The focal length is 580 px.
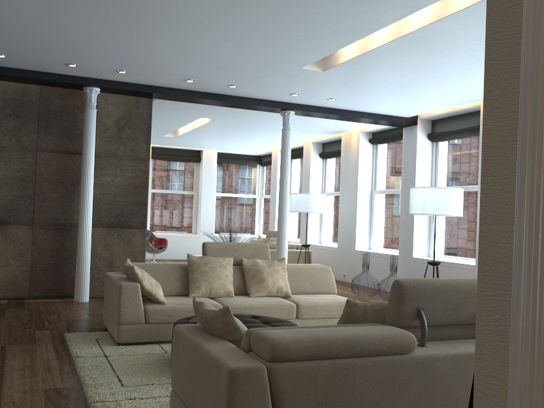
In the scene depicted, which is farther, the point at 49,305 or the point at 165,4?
the point at 49,305

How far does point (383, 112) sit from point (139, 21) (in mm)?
5032

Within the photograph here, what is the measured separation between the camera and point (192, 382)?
2.98 meters

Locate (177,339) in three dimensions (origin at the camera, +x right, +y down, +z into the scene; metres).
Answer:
(-0.54, 0.77, 3.28)

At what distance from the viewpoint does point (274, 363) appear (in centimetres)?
261

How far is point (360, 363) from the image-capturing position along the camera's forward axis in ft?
9.09

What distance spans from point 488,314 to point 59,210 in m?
7.30

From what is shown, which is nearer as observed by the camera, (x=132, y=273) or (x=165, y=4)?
(x=165, y=4)

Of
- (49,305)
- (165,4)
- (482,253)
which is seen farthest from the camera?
(49,305)

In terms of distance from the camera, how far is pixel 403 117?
380 inches

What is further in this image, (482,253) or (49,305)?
(49,305)

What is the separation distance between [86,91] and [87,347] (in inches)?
156

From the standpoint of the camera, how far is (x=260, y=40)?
575 centimetres

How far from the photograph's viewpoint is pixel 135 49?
623 cm

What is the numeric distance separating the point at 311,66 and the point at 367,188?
16.5ft

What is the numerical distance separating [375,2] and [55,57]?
3.91 metres

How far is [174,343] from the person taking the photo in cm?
336

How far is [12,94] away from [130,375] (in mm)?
4953

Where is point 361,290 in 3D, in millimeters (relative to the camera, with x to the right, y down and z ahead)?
(1592, 1548, 10359)

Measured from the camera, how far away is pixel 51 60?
22.4 ft

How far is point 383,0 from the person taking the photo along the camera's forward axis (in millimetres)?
4604

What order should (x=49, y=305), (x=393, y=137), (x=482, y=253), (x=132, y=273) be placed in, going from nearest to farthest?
(x=482, y=253) → (x=132, y=273) → (x=49, y=305) → (x=393, y=137)

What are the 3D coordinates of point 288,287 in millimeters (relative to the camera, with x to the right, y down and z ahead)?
(183, 906, 6284)
